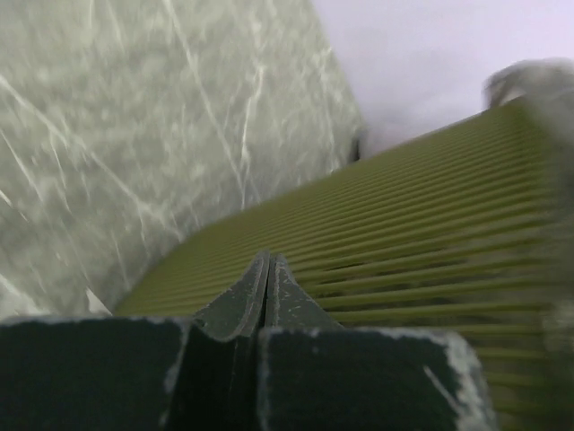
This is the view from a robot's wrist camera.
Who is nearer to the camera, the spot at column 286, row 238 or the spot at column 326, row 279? spot at column 326, row 279
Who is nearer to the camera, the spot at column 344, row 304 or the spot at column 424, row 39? spot at column 344, row 304
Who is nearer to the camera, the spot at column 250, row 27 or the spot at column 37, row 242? spot at column 37, row 242
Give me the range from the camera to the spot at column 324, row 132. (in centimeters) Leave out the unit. 58.0
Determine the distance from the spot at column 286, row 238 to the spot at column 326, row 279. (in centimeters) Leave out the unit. 6.1
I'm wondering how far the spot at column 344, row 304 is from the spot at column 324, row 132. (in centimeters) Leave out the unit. 48.1
